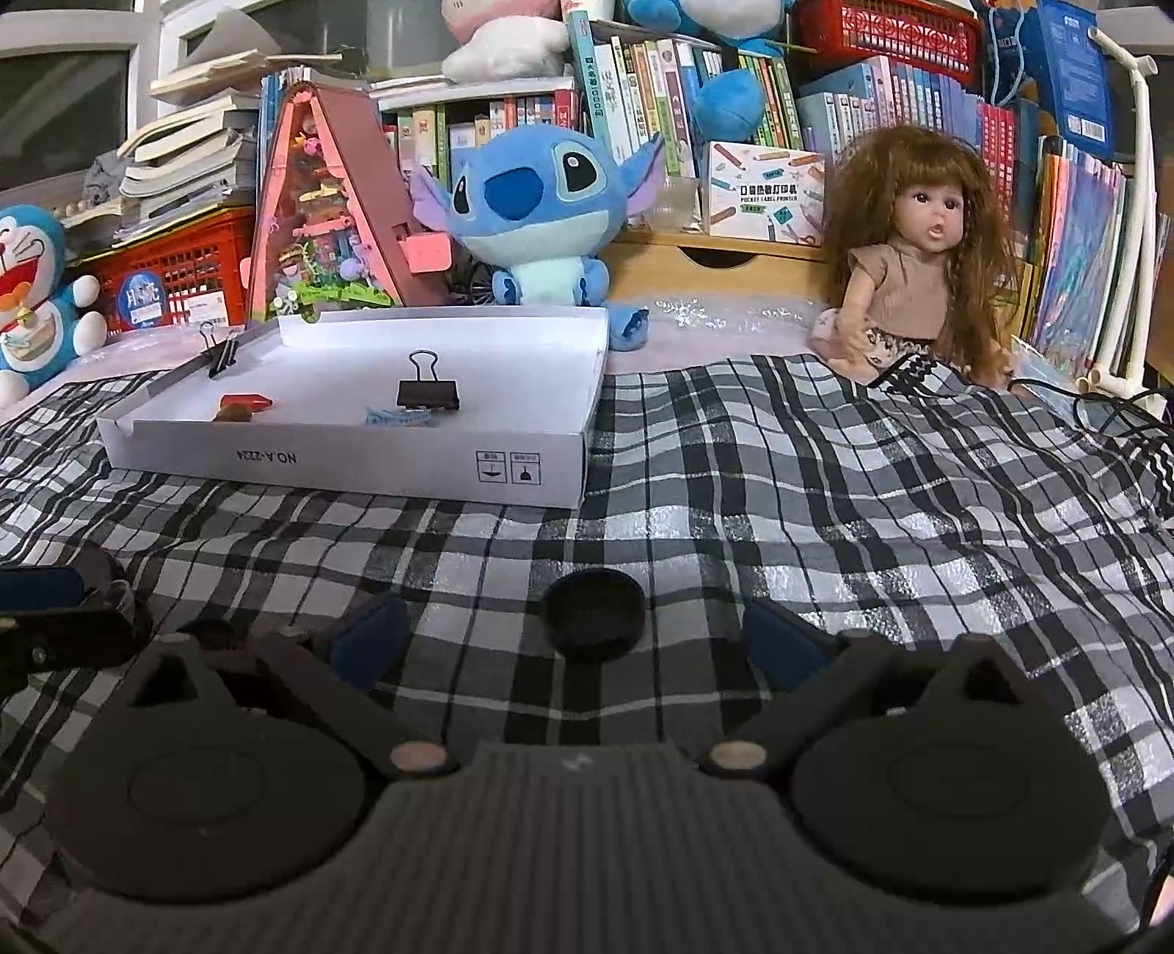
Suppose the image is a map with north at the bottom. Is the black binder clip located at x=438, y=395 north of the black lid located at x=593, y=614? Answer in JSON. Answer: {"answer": "no"}
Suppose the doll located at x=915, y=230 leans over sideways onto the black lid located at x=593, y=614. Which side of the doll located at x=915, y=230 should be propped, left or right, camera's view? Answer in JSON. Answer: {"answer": "left"}
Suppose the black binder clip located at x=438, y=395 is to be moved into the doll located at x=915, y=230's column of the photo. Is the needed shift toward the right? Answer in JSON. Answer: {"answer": "yes"}
